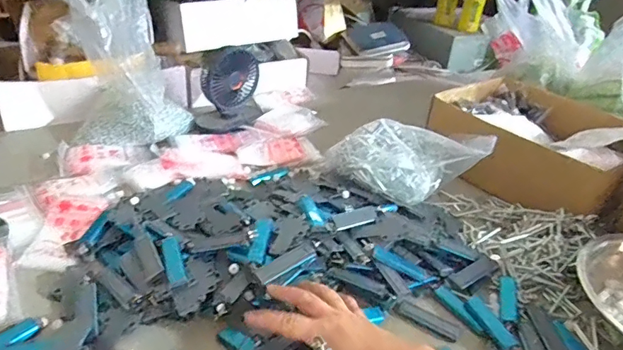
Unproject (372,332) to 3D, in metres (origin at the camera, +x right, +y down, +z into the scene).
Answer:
(0.057, 0.149, 0.443)

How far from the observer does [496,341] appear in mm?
539

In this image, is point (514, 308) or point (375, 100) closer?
point (514, 308)

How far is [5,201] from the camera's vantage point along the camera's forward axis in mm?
662

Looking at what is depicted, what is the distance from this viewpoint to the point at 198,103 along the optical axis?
1048mm

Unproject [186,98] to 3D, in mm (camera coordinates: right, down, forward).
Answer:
(-276, -168, 1030)

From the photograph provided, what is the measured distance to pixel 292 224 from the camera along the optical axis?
0.601m

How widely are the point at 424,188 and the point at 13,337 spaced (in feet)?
1.892

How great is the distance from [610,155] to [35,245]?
2.768ft

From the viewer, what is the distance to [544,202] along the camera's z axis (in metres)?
0.752

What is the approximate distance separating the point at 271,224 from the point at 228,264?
0.242 feet

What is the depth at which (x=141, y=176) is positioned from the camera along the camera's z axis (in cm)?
74.8

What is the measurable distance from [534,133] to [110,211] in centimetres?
75.2

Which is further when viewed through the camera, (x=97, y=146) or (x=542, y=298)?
(x=97, y=146)

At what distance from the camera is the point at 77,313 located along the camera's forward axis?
51.9 cm

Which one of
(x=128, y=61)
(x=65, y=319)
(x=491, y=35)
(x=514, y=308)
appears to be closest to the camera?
(x=65, y=319)

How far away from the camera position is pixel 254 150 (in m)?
0.824

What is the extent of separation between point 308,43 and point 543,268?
38.54 inches

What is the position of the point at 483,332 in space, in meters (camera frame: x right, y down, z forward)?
(0.201, 0.184, 0.548)

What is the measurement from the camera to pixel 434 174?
0.786 m

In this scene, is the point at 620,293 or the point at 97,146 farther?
the point at 97,146

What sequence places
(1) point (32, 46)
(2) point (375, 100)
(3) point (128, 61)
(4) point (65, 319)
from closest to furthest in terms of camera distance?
1. (4) point (65, 319)
2. (3) point (128, 61)
3. (1) point (32, 46)
4. (2) point (375, 100)

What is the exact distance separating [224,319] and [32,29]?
30.60 inches
